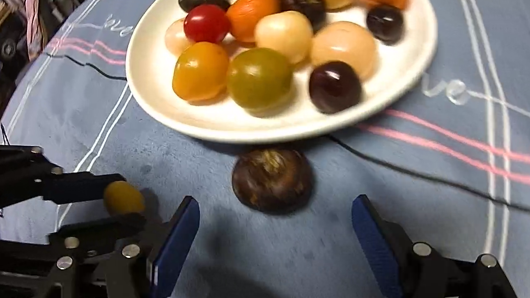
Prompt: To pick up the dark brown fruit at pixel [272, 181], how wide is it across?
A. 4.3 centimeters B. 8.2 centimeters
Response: A

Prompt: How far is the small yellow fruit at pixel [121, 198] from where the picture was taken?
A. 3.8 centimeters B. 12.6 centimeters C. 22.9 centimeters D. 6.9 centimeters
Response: B

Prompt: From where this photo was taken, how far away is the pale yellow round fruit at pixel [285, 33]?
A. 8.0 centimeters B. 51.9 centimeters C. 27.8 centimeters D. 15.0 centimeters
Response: D

